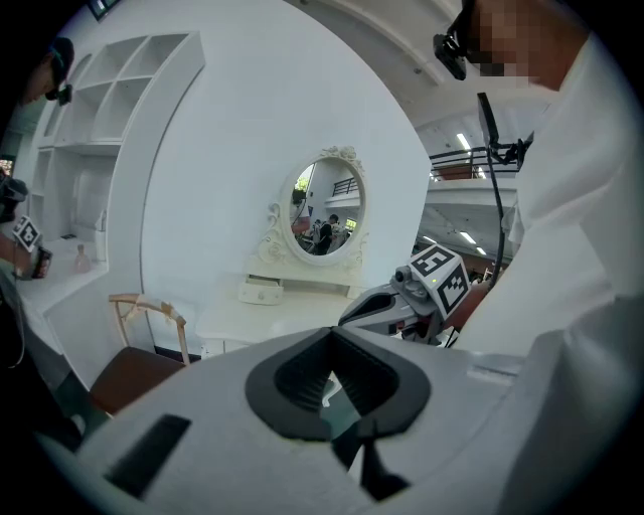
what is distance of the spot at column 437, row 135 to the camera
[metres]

2.693 m.

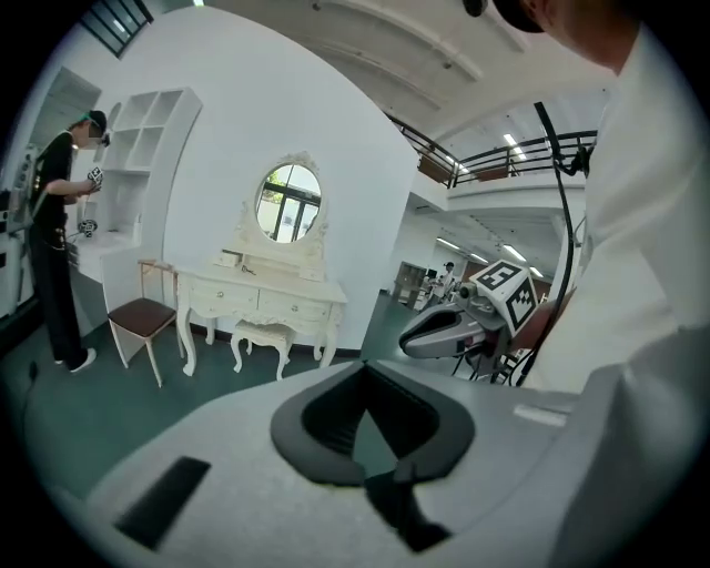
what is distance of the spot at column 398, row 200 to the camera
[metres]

1.505 m.

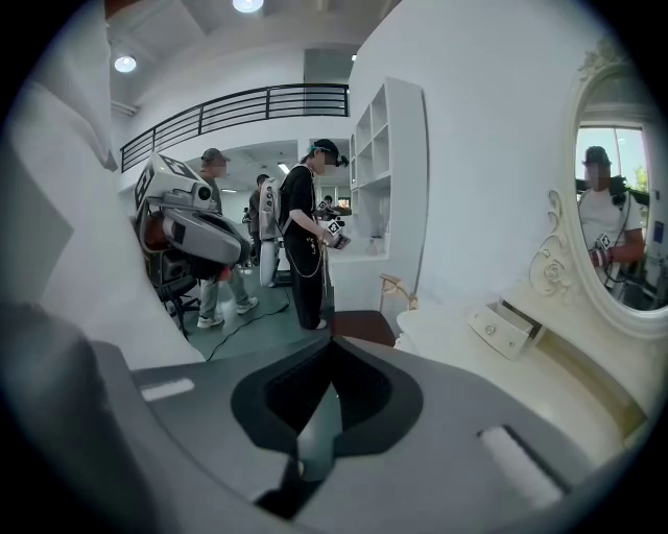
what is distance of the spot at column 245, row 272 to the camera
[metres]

2.781 m.

